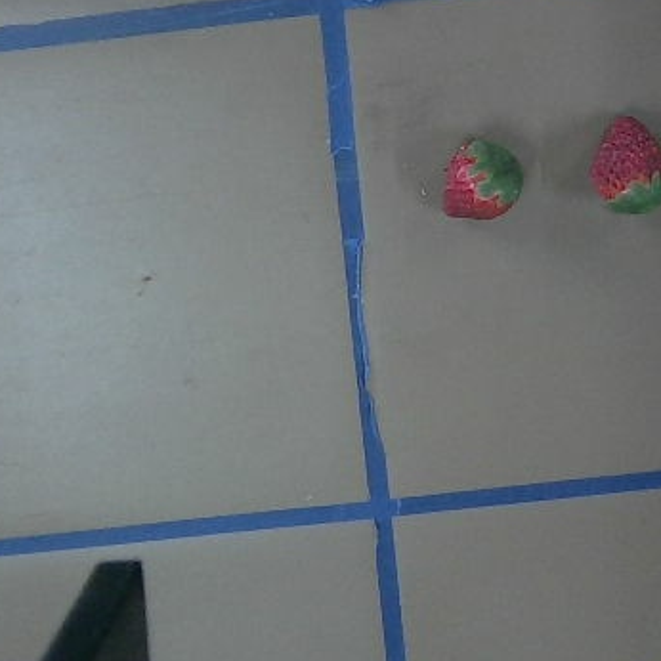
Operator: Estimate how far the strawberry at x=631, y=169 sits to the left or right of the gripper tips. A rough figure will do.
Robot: right: 10 cm
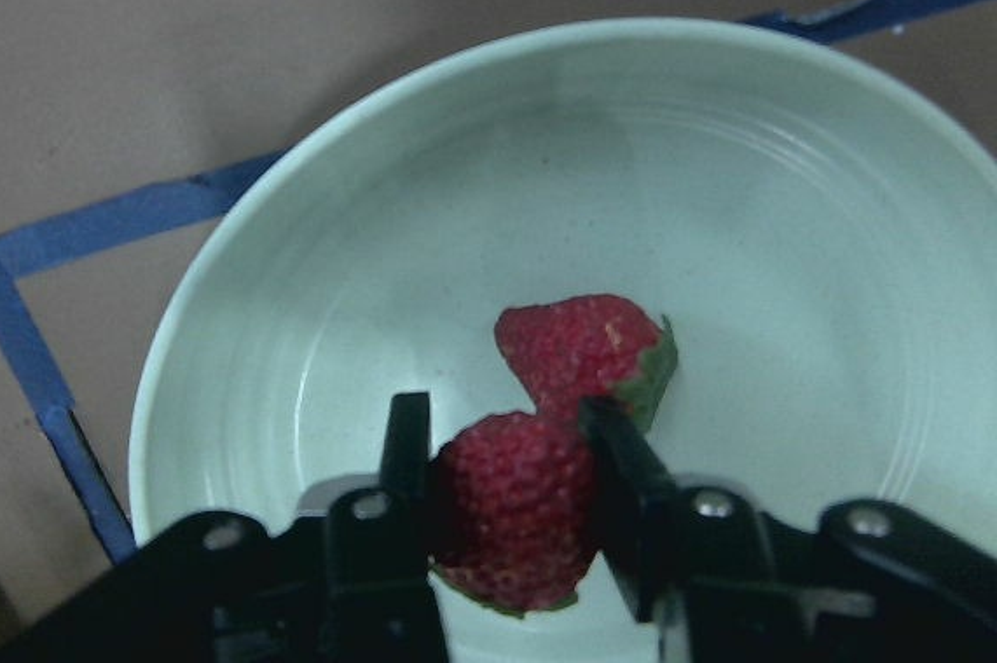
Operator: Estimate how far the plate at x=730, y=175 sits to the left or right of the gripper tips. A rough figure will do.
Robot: right: 4 cm
